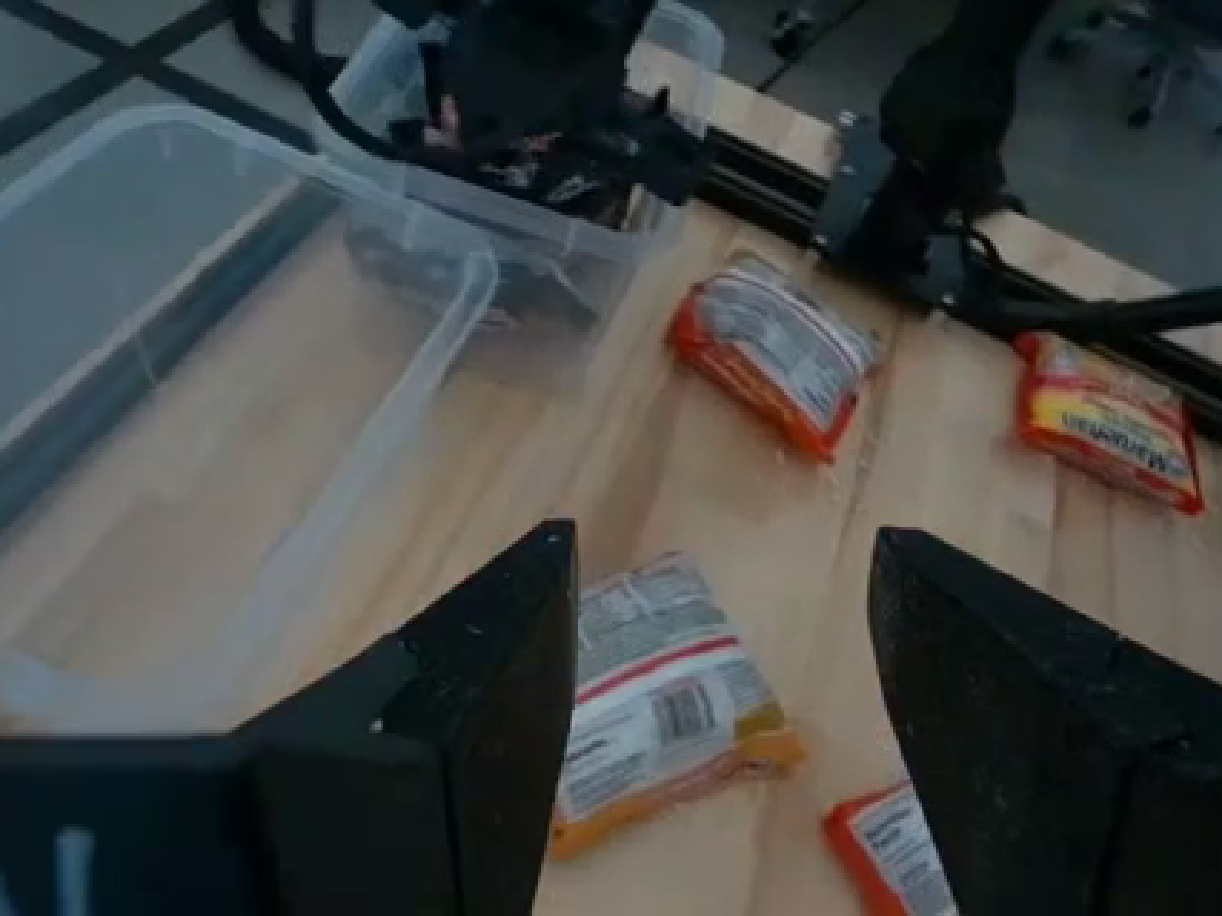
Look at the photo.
How long is the red-and-yellow Maruchan noodle packet located at <756, 333> at its longest point?
~5.2 inches

How far back from the lens is the orange-yellow Maruchan beef packet located at <682, 728>?
~16.4 inches

